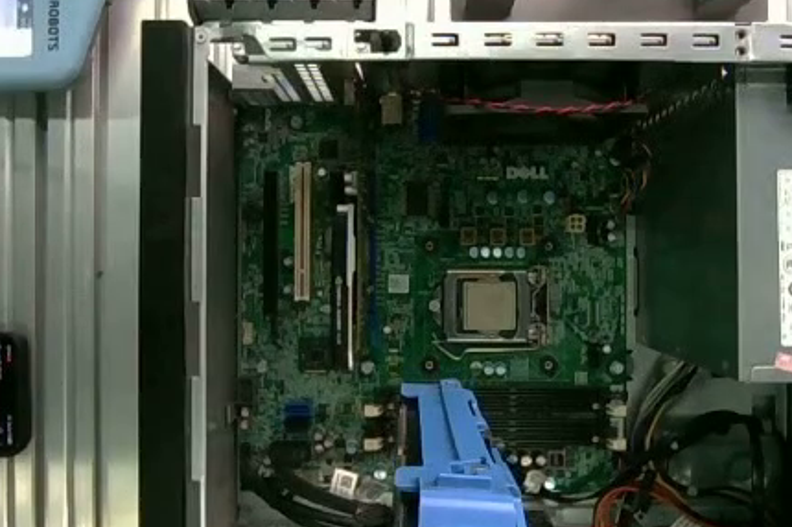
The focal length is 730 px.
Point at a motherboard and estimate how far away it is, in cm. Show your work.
Location: (407, 255)
Edge pixels: (242, 292), (625, 292)
Span in the image = 625 - 242 = 383 px
True span ≈ 24.0 cm
Depth = focal length × true span / span in the image = 730 × 24.0 / 383 = 45.7 cm
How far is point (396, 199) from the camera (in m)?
0.457
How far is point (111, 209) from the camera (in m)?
0.475
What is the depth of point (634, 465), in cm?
44.0
